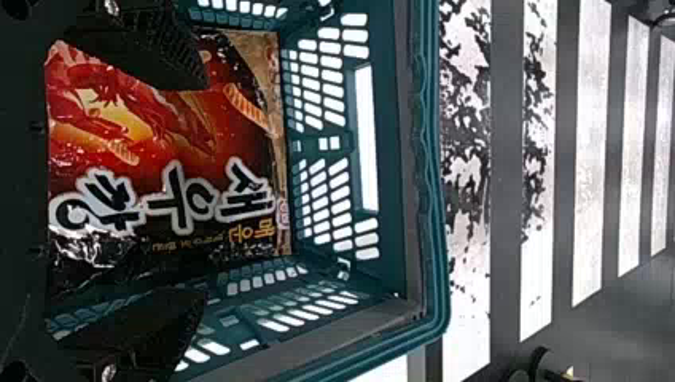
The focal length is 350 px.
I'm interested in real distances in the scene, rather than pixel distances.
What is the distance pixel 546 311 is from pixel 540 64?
5.162 ft

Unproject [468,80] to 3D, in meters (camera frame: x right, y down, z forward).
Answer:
(0.629, -0.524, 1.650)

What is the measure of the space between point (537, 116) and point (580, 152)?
66.9 cm

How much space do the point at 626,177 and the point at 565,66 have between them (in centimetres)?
148.0

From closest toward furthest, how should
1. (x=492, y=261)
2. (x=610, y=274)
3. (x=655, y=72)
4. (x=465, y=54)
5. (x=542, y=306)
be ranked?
(x=465, y=54)
(x=492, y=261)
(x=542, y=306)
(x=610, y=274)
(x=655, y=72)

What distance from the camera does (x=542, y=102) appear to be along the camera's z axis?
2.070 m

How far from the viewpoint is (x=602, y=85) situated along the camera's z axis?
259.2cm

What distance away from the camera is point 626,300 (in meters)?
3.190

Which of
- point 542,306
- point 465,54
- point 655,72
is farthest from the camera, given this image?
point 655,72

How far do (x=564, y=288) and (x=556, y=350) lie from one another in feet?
1.430

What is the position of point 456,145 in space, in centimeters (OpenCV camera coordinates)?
(55.5, -20.6, 161.9)

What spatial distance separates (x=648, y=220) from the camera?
11.276ft

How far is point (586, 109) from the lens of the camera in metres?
2.453

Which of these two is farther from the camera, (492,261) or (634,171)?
(634,171)

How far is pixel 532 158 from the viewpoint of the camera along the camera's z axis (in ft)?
6.694

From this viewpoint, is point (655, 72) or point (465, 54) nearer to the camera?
point (465, 54)

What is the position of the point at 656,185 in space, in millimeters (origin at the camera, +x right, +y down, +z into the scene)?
(3299, -41, 3539)

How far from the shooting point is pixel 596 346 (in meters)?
2.815

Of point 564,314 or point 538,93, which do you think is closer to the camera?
point 538,93

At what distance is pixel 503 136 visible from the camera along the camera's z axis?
1.849 m

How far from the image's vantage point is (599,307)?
2.800 metres

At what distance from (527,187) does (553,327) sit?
3.478ft

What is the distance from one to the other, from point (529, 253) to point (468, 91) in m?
1.096
